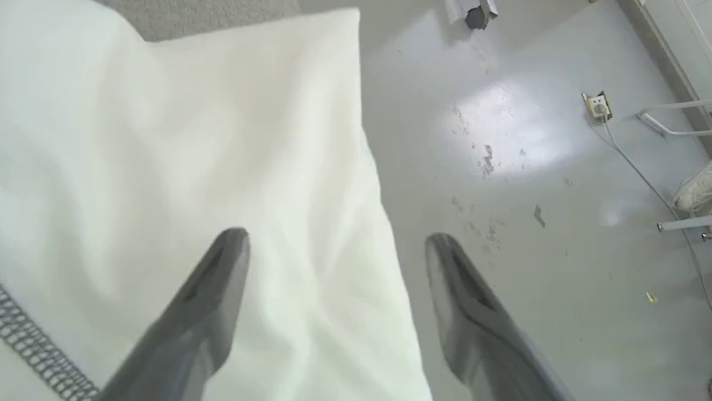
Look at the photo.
Question: Compute the depth of the spot at column 575, row 258 in camera coordinates.
Answer: 45.9 inches.

Question: The spot at column 575, row 258 is how far from the spot at column 544, row 290?
Answer: 7.9 inches.

Question: Identify whichever of the spot at column 535, row 3 and the spot at column 395, row 93 lies farther from the camera.
Answer: The spot at column 535, row 3.

Question: is the spot at column 583, row 288 closer than 90 inches to the camera
Yes or no?
Answer: Yes.

Question: Is the spot at column 621, row 74 farther from the camera than the spot at column 567, row 336, or is it the other way around?
Answer: The spot at column 621, row 74.

Question: Estimate how far from the lens the spot at column 544, row 290 is.
Answer: 40.3 inches.

